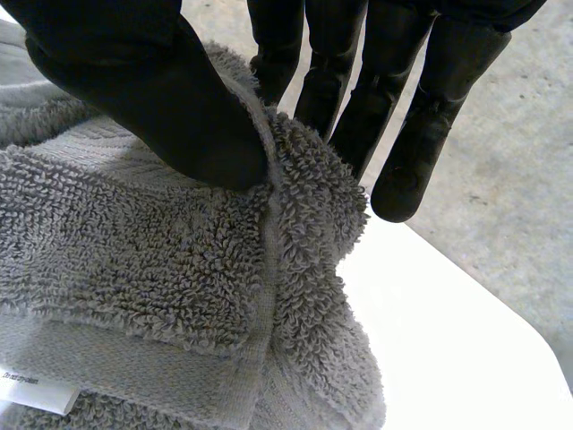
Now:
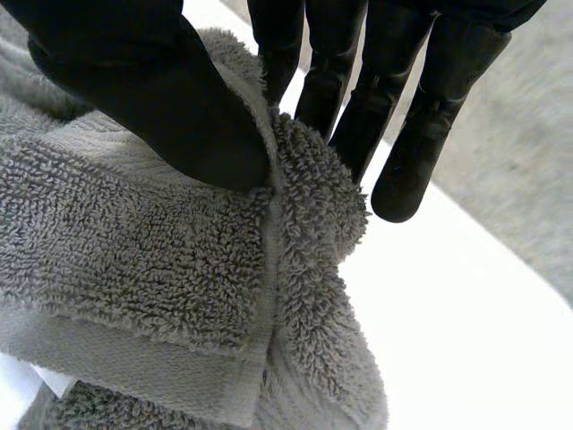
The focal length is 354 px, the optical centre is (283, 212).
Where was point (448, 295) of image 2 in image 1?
[425, 334]
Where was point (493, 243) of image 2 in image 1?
[462, 275]
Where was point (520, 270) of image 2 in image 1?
[491, 301]
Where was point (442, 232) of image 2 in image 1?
[412, 267]
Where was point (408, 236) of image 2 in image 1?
[379, 273]
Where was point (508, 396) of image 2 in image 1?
out of view
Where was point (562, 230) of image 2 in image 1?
[526, 259]
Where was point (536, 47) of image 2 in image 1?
[484, 84]
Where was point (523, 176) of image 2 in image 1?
[484, 207]
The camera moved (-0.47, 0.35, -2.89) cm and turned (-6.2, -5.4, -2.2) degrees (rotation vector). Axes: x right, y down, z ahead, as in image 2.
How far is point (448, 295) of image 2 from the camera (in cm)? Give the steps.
Same point in image 1: (425, 334)
Lens distortion: small
With the camera's turn undone = (425, 334) rotated by (6.2, 5.4, 2.2) degrees = (456, 303)
Disparity in x = 456 - 448 = 8 px, too small to triangulate
Depth: about 48.8 cm
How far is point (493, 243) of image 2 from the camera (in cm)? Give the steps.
Same point in image 1: (462, 275)
Lens distortion: small
With the camera's turn undone = (462, 275) rotated by (6.2, 5.4, 2.2) degrees = (501, 246)
Disparity in x = 501 - 493 = 8 px, too small to triangulate
Depth: about 60.7 cm
